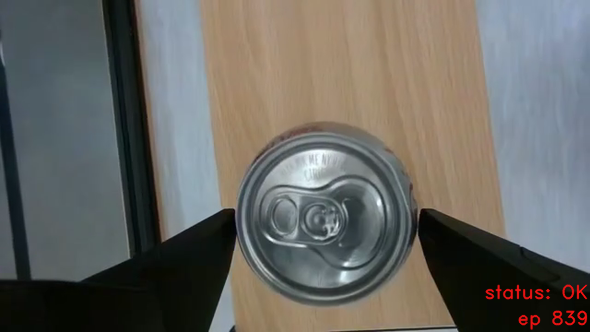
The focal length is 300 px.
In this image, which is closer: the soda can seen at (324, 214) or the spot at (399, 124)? The soda can seen at (324, 214) is nearer.
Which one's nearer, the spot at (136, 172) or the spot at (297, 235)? Closer: the spot at (297, 235)
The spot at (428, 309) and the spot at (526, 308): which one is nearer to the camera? The spot at (526, 308).
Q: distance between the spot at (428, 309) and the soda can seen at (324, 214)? roughly 164 mm
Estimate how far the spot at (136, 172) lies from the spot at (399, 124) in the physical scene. ~228 mm
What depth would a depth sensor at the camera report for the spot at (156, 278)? Close to 60 mm.
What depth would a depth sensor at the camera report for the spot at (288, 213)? The camera is 92 mm from the spot at (288, 213).
